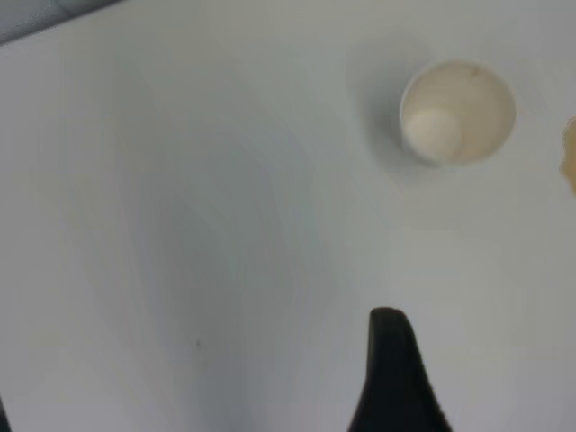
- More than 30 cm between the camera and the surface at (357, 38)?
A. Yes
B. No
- A
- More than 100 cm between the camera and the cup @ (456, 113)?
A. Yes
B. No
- B
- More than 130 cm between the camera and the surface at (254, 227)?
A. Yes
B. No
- B
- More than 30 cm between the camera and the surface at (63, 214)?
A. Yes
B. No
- A
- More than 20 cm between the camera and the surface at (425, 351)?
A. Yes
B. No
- A
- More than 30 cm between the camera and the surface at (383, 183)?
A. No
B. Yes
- B
